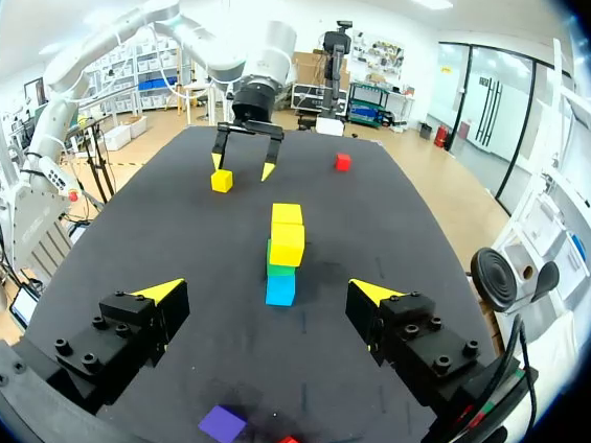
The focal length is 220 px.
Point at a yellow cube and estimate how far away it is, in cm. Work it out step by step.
Location: (288, 239)
Opposite edges: (285, 266), (289, 224)
Apparent span = √((289 - 285)² + (266 - 224)²) = 42 px
Real span ≈ 4.1 cm
Depth = focal length × real span / apparent span = 220 × 4.1 / 42 = 21.5 cm
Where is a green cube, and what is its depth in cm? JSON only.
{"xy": [272, 270], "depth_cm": 23.4}
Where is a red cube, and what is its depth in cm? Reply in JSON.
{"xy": [342, 158], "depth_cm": 49.5}
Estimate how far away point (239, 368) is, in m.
0.17
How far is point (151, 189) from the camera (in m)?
0.40
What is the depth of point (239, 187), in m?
0.42
